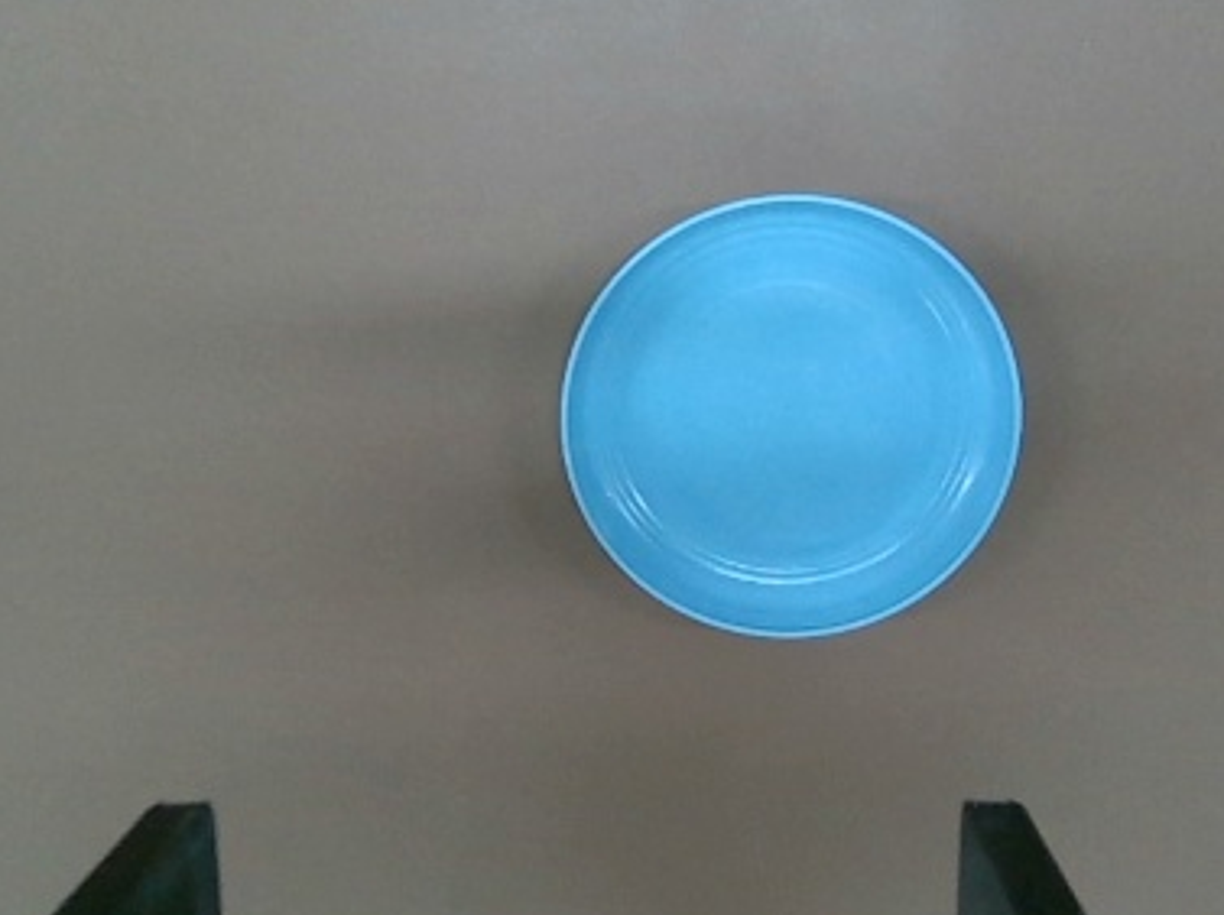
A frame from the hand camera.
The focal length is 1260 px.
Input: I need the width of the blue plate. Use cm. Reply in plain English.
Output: Just about 19.6 cm.
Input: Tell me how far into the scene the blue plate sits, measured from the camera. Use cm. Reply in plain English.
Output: The camera is 55.5 cm from the blue plate.
